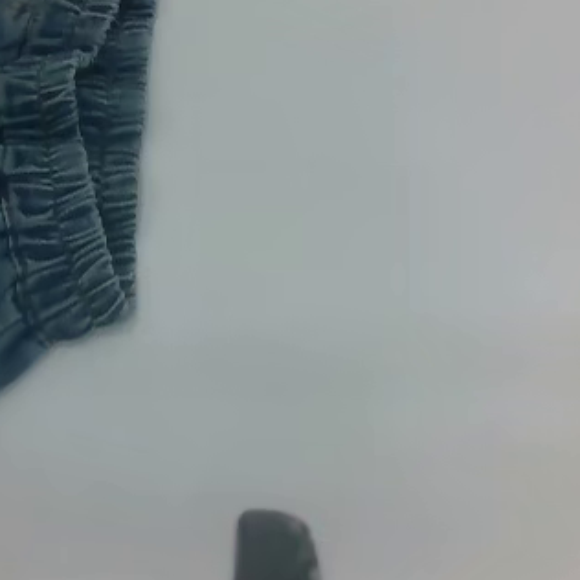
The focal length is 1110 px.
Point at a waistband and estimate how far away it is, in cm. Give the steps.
Pixel: (66, 188)
Edge pixels: (1, 142), (139, 152)
Span in pixels = √((139 - 1)² + (152 - 142)²) = 138 px
Real span ≈ 6.6 cm
Depth = focal length × real span / span in pixels = 1110 × 6.6 / 138 = 53.1 cm
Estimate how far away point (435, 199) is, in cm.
50.3
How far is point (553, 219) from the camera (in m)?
0.49
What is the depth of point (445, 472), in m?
0.43
